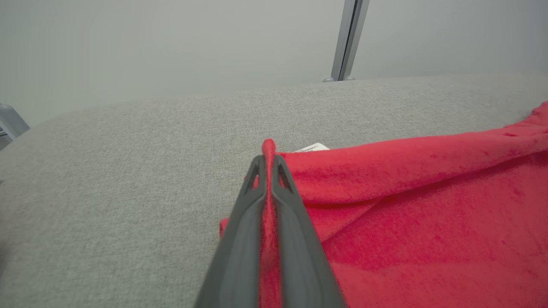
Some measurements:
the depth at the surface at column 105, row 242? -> Approx. 145mm.
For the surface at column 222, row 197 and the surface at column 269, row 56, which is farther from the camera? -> The surface at column 269, row 56.
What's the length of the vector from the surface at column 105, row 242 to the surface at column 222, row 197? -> Approx. 86mm.
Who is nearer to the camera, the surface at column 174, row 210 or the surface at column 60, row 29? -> The surface at column 174, row 210.
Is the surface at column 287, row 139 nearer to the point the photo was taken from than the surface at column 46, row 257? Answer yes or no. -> No.
